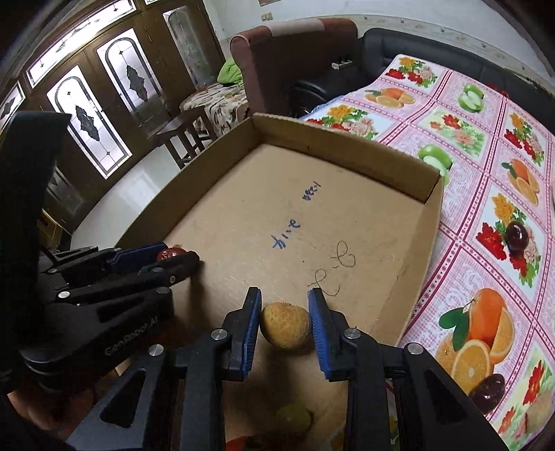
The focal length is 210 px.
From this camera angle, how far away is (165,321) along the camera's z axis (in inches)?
3.27

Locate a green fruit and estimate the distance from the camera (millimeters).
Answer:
[293, 418], 85 millimeters

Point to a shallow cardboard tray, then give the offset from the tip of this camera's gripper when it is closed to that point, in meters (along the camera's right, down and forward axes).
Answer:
(430,187), offset (0.119, -0.078, 0.012)

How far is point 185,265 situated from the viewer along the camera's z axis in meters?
0.14

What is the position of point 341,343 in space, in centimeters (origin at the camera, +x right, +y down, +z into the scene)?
(2.3, 4.0, 7.4)

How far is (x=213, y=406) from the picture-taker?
0.04m

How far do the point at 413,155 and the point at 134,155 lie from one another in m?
3.08

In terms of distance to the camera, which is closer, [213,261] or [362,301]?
[362,301]

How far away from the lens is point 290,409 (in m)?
0.09

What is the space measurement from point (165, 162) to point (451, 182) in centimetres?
250.4

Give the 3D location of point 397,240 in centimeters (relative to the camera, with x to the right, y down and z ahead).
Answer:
(8.6, 0.1, 14.5)

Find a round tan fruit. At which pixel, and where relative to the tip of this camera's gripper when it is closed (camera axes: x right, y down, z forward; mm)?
(285,324), offset (0, 6, -28)

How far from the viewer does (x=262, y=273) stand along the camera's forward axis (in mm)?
150

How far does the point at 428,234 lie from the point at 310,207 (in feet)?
0.31

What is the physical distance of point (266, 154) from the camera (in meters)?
0.22

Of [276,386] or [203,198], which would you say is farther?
[203,198]

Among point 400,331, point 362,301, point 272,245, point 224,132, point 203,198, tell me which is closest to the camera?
point 400,331

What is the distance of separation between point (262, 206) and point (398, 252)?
0.383 ft

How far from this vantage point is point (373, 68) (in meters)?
0.94

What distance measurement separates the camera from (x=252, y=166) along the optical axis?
8.47 inches
